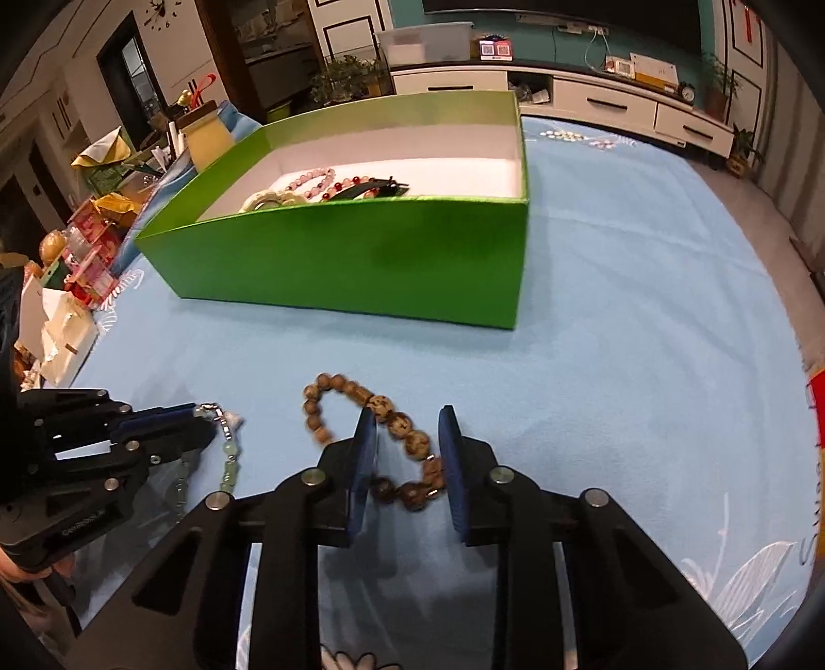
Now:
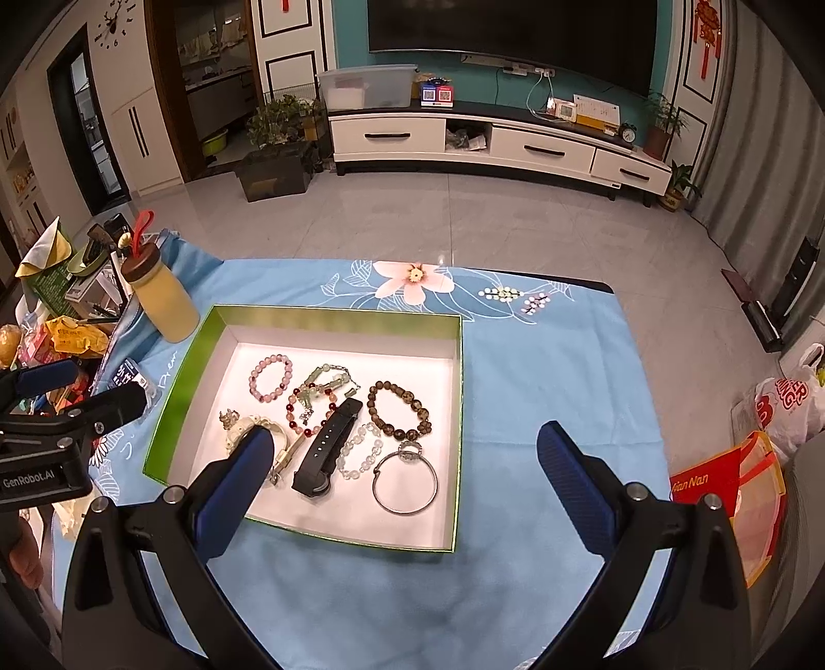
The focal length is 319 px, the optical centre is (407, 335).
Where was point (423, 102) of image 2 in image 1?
[483, 56]
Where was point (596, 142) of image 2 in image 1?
[657, 97]
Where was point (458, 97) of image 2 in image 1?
[517, 54]
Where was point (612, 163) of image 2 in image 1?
[675, 119]
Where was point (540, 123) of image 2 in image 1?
[601, 76]
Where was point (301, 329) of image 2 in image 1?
[349, 133]
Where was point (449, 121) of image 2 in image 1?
[510, 74]
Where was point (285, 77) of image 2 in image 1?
[344, 41]
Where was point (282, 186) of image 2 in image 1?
hidden
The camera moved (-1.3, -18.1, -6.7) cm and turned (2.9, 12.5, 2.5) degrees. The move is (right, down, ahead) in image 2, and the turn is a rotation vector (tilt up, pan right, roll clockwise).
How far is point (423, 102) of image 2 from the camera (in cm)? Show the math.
Same point in image 1: (483, 56)
Lens distortion: too large to triangulate
Estimated depth ≈ 129.1 cm
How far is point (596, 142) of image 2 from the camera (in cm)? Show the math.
Same point in image 1: (657, 97)
Lens distortion: too large to triangulate
Estimated depth ≈ 124.4 cm
